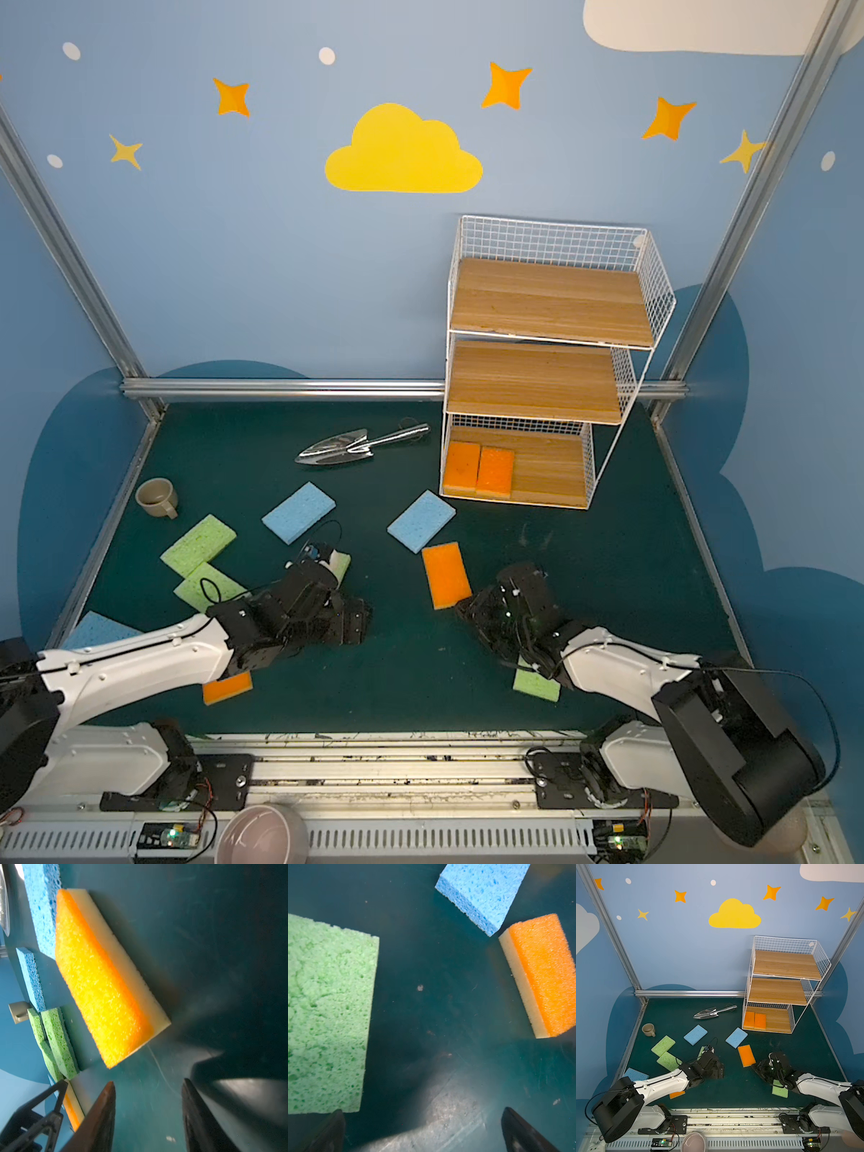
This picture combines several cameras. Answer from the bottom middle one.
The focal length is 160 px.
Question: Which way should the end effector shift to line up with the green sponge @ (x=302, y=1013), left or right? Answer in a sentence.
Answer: In the photo, the green sponge @ (x=302, y=1013) is found to the left of the gripper.

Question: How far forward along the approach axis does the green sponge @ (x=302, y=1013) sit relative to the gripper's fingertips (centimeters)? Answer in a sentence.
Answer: Along the gripper's pointing direction, the green sponge @ (x=302, y=1013) lies ahead of the fingertips by 2.8 cm.

